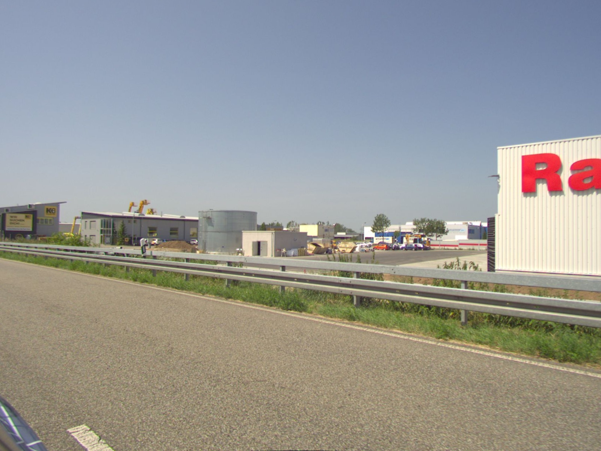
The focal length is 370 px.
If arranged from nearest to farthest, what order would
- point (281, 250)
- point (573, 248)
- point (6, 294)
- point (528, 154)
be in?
point (6, 294) < point (573, 248) < point (528, 154) < point (281, 250)

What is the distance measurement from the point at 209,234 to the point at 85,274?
51.5 metres

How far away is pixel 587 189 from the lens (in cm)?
2047

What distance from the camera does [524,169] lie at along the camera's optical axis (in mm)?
22143

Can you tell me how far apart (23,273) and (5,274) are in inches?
22.2

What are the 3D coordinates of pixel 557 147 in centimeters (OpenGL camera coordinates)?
(1466, 435, -2134)

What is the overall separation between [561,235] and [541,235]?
0.96 meters

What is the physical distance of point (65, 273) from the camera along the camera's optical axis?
46.4ft

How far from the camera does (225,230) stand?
64415mm

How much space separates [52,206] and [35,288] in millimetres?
77243

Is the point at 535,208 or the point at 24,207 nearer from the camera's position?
the point at 535,208

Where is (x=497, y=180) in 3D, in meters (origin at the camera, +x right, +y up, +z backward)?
(12.18, 2.68, -23.12)

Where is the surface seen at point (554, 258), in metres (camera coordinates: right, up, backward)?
(14.44, -1.80, -21.26)

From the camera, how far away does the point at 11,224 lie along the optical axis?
68.5 meters

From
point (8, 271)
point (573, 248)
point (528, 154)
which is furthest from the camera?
point (528, 154)

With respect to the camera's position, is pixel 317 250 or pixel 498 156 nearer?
pixel 498 156

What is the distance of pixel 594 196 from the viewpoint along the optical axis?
20299mm

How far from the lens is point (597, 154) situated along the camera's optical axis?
20.3 metres

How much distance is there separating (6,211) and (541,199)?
82.5 meters

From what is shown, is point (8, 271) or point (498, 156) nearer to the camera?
point (8, 271)

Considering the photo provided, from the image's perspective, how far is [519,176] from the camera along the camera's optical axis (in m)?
22.5

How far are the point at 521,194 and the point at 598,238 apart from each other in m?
4.36

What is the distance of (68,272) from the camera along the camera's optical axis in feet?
48.4
